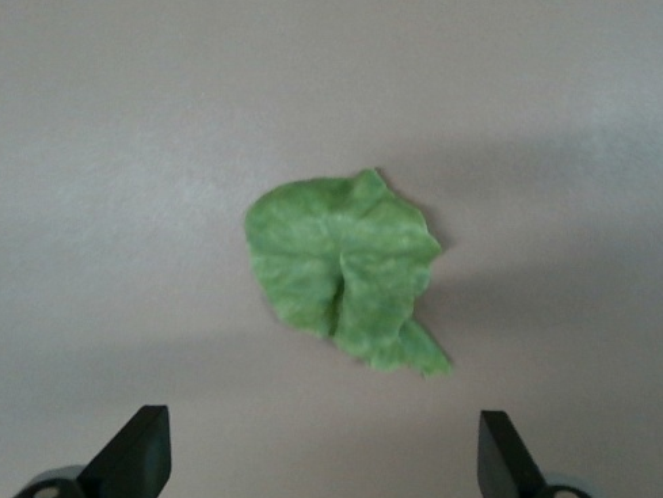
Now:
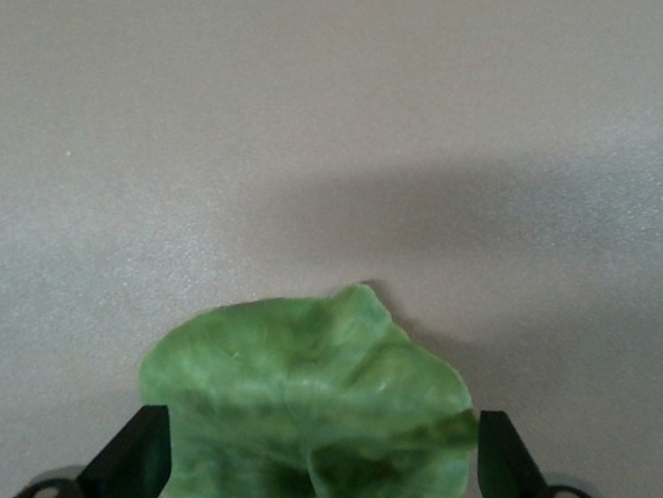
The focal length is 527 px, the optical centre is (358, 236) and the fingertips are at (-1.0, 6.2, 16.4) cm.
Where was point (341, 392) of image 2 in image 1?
[358, 221]
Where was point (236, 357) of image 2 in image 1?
[301, 206]
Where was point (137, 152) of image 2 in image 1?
[242, 94]
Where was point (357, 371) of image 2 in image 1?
[366, 210]
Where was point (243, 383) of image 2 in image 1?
[305, 219]
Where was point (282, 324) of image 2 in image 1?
[326, 190]
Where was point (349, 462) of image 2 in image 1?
[363, 260]
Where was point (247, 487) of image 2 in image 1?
[307, 277]
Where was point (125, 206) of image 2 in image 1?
[235, 125]
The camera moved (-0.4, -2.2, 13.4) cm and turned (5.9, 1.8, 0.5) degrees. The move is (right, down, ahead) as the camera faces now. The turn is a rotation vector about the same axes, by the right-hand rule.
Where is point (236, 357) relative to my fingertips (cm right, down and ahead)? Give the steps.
Same point in image 1: (301, 206)
Lens distortion: small
Corrected for the turn = (301, 206) rotated by (-5.9, -1.8, -0.5) degrees = (284, 261)
Shift in y = 261 − 357 = -96 px
Pixels from centre = 261 − 236 = 25 px
Depth = (focal length × move down − pixels from centre × move ahead) / shift = (527 × (-2.2) − 25 × 13.4) / (-96) = (-1159.4 − 335) / (-96) = -1494.4 / (-96) = 15.6 cm
Right of the camera = (x − centre x) × depth / focal length = (236 − 358) × 15.6 / 527 = -3.6 cm
Down from the camera = (y − centre y) × depth / focal length = (357 − 236) × 15.6 / 527 = 3.6 cm
Offset = (right, down, depth) − fingertips = (-3.6, 3.6, 15.6) − (-1.0, 6.2, 16.4) = (-2.6, -2.6, -0.8) cm
Between the fingers? no
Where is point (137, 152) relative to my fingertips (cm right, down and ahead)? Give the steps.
Same point in image 1: (242, 94)
Lens distortion: small
Corrected for the turn = (242, 94) rotated by (-5.9, -1.8, -0.5) degrees = (226, 151)
Shift in x = 226 − 137 = 89 px
Pixels from centre = 226 − 358 = -132 px
Depth = (focal length × move right − pixels from centre × move ahead) / shift = (527 × (-0.4) − (-132) × 13.4) / 89 = (-210.8 − (-1768.8)) / 89 = 1558 / 89 = 17.5 cm
Right of the camera = (x − centre x) × depth / focal length = (137 − 358) × 17.5 / 527 = -7.3 cm
Down from the camera = (y − centre y) × depth / focal length = (152 − 236) × 17.5 / 527 = -2.8 cm
Offset = (right, down, depth) − fingertips = (-7.3, -2.8, 17.5) − (-1.0, 6.2, 16.4) = (-6.3, -9.0, 1.1) cm
Between the fingers? no
